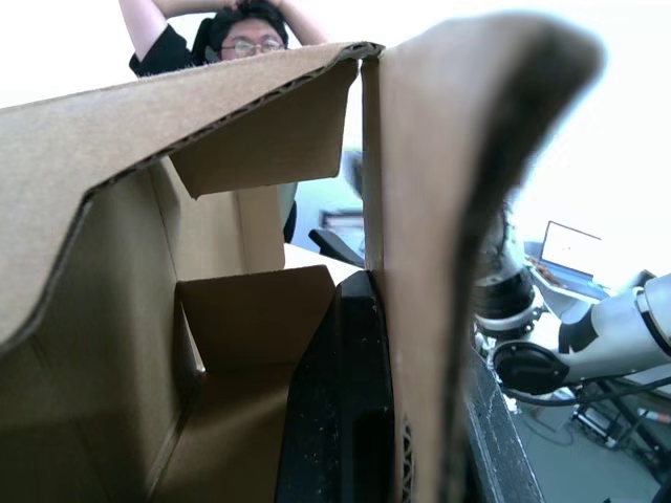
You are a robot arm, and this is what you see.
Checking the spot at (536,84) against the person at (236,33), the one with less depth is the spot at (536,84).
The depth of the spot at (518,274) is thirty-six centimetres.
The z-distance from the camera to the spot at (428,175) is six centimetres.
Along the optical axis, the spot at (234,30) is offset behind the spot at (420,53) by eighty-five centimetres.
